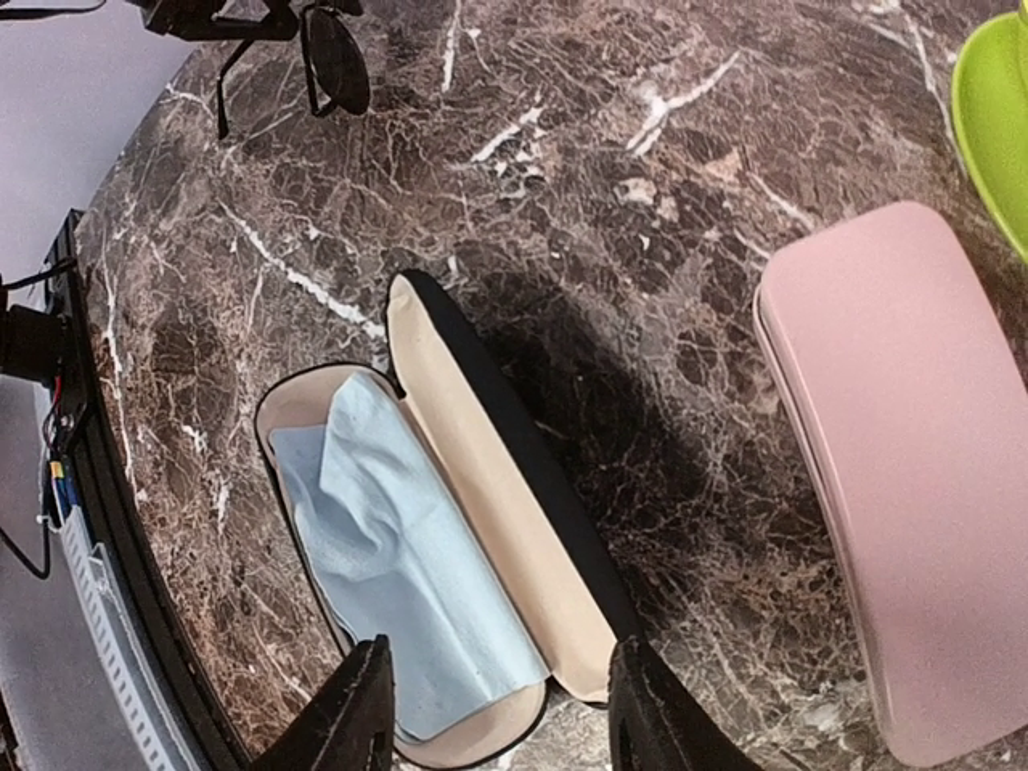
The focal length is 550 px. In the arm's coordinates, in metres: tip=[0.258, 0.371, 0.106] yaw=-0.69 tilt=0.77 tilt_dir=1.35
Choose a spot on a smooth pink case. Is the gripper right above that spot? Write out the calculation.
Smooth pink case: at (884, 341)
Where the gripper would land: (593, 607)
Error right in the picture ≈ 0.091 m
Error up in the picture ≈ 0.071 m
Picture right, in the arm's axes = (cos(yaw), sin(yaw)) = (cos(-0.69), sin(-0.69)) = (0.771, -0.637)
Picture up, in the arm's axes = (-sin(yaw), cos(yaw)) = (0.637, 0.771)
Move = error right × picture right + error up × picture up = 0.091 × (0.771, -0.637) + 0.071 × (0.637, 0.771) = (0.115, -0.003) m
Target = tip + move = (0.258, 0.371) + (0.115, -0.003) = (0.373, 0.368) m
Distance to move = √(0.115² + (-0.003)²) = 0.115 m
Lined up (within 0.02 m)? 0.115 ≥ 0.02, so no
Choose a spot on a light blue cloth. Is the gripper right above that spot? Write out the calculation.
Light blue cloth: at (402, 569)
Where the gripper would land: (593, 607)
Error right in the picture ≈ -0.070 m
Error up in the picture ≈ 0.008 m
Picture right, in the arm's axes = (cos(yaw), sin(yaw)) = (cos(-0.69), sin(-0.69)) = (0.771, -0.637)
Picture up, in the arm's axes = (-sin(yaw), cos(yaw)) = (0.637, 0.771)
Move = error right × picture right + error up × picture up = -0.070 × (0.771, -0.637) + 0.008 × (0.637, 0.771) = (-0.049, 0.051) m
Target = tip + move = (0.258, 0.371) + (-0.049, 0.051) = (0.209, 0.422) m
Distance to move = √((-0.049)² + 0.051²) = 0.071 m
Lined up (within 0.02 m)? 0.071 ≥ 0.02, so no
